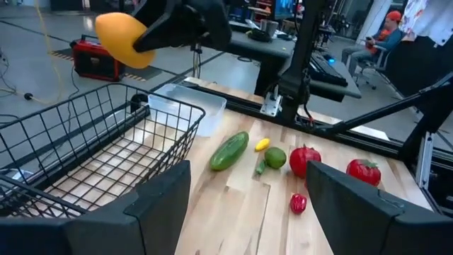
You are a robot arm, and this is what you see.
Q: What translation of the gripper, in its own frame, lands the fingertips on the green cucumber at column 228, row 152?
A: left 1.0 centimeters, down 16.4 centimeters, forward 35.9 centimeters
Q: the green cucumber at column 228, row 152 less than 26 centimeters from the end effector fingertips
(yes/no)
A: no
